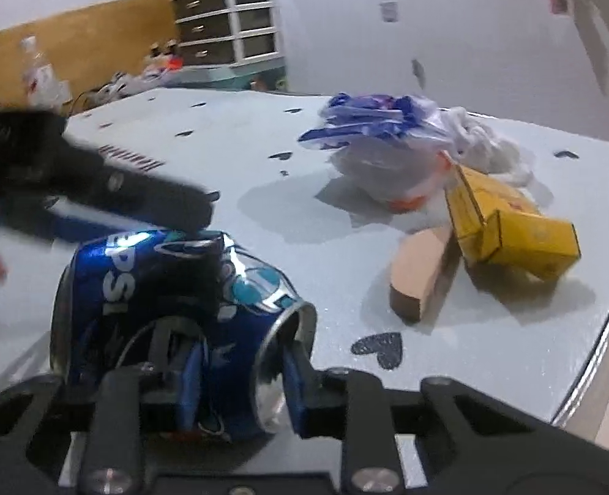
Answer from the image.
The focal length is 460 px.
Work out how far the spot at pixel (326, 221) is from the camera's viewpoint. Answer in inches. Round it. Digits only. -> 14
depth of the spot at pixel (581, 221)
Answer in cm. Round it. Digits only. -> 30
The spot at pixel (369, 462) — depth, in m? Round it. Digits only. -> 0.06
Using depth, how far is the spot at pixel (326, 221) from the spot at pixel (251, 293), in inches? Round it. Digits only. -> 9
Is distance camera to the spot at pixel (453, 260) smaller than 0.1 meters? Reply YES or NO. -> NO
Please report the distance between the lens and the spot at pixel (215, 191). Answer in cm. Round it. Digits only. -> 44
